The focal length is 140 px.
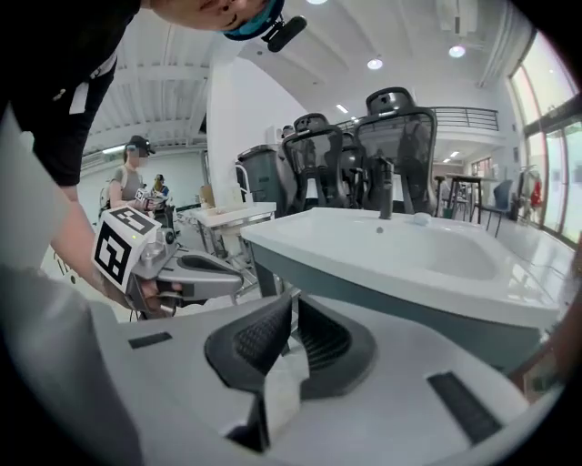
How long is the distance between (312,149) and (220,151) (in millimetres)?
985

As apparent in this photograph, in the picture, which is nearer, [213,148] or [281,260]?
[281,260]

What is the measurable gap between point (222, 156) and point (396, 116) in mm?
1519

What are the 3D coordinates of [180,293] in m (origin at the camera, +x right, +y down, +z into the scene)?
(-0.123, 0.070, 0.114)

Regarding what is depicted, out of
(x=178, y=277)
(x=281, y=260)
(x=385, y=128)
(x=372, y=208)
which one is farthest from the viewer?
(x=372, y=208)

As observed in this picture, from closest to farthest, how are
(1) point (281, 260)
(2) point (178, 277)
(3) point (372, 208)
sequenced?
(2) point (178, 277)
(1) point (281, 260)
(3) point (372, 208)

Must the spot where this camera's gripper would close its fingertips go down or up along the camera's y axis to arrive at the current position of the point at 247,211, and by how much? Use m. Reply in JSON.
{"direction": "up", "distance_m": 0.160}

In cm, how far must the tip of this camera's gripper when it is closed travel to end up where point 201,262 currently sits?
12.7

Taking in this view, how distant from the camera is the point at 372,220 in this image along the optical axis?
40.1 centimetres

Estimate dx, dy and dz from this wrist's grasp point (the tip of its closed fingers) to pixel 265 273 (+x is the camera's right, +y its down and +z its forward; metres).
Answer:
(-0.097, 0.102, 0.349)

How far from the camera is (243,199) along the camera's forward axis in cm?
124.1

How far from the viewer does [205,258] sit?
0.522 ft

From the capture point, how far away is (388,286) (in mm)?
151

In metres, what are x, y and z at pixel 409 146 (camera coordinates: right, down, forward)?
(0.639, -0.462, 0.559)

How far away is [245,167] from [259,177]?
0.23 meters

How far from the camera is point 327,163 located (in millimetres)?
952

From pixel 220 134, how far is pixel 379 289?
69.13 inches

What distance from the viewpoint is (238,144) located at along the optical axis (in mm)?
1348

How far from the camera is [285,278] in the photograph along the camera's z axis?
31.1 centimetres

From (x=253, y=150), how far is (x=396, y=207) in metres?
1.22

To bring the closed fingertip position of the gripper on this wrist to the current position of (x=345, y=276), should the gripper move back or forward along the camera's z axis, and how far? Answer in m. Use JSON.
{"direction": "forward", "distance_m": 0.089}

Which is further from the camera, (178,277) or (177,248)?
(177,248)

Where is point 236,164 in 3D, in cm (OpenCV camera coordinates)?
(-63.6, -70.7, 135.3)

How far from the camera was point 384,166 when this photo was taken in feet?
1.18

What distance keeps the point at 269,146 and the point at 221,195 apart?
69.9 cm

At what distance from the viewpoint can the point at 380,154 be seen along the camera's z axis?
0.71m
